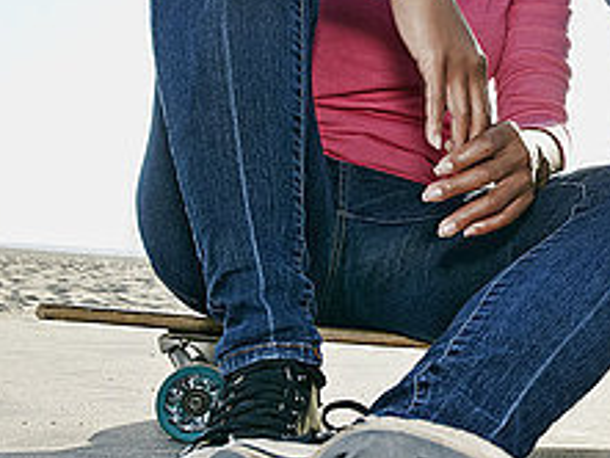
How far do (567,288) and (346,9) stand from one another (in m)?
0.80

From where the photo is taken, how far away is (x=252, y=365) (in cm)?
153

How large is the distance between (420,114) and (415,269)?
0.98ft

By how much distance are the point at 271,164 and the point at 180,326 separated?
702 mm

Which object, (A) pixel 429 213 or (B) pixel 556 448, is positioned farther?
(B) pixel 556 448

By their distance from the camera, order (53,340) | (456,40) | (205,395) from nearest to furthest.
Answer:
(456,40)
(205,395)
(53,340)

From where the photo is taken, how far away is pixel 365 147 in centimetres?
199

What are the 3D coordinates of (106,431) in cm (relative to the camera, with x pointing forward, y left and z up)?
(256, 38, -39)

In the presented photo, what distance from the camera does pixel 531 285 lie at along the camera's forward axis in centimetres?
140

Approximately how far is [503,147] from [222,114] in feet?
1.18

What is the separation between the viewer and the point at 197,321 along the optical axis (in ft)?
7.28

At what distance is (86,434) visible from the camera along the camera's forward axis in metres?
2.49

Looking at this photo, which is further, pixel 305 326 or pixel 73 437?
pixel 73 437

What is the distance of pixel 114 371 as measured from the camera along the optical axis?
3.99m

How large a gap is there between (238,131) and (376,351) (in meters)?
3.55

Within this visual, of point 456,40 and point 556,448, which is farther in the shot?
point 556,448

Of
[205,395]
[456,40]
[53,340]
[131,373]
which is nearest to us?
[456,40]

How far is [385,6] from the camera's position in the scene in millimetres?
2036

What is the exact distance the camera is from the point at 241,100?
1547mm

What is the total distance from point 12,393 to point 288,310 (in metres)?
1.75

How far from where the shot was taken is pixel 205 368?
7.57 ft

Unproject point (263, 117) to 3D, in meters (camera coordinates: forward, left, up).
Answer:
(1.55, 0.05, 0.14)

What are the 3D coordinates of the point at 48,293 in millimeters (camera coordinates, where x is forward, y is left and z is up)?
(9525, 1835, -453)
